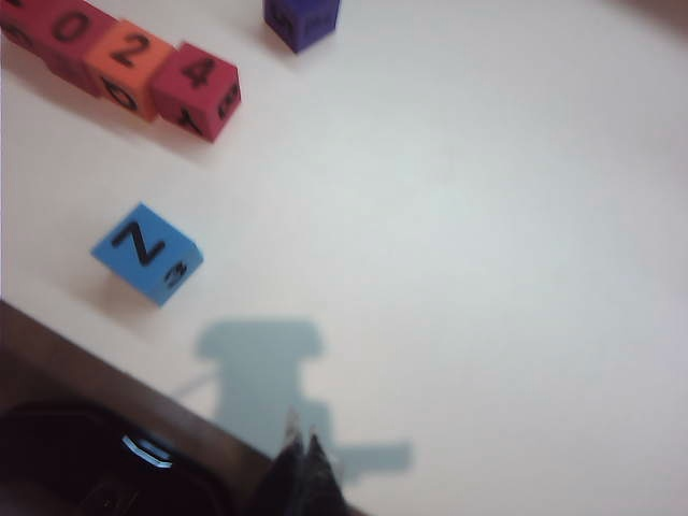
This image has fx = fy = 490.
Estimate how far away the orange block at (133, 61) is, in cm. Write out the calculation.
Actual span ≈ 6.5 cm
Endpoints: (112, 100), (149, 33)
Span in pixels = √((149 − 112)² + (100 − 33)²) = 77 px
Depth = focal length × actual span / span in pixels = 490 × 6.5 / 77 = 41.4 cm
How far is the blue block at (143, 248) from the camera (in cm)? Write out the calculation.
Actual span ≈ 6.3 cm
Endpoints: (115, 227), (184, 280)
Span in pixels = √((184 − 115)² + (280 − 227)²) = 87 px
Depth = focal length × actual span / span in pixels = 490 × 6.3 / 87 = 35.5 cm
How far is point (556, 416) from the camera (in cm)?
40.8
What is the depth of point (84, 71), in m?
0.403
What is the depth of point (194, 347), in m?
0.382
